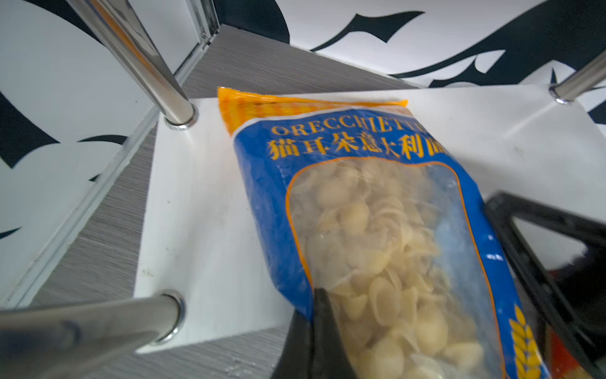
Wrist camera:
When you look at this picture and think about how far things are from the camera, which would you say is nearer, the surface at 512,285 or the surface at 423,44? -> The surface at 512,285 is in front.
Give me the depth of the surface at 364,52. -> About 14.0in from the camera.
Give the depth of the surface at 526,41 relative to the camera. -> Close to 11.7in.
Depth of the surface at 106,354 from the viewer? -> Roughly 3.7in from the viewpoint.
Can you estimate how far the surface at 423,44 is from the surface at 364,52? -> My estimate is 3.5in.
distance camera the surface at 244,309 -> Somewhere near 5.9in.
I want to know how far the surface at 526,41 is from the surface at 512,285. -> Straight line: 14.1in.
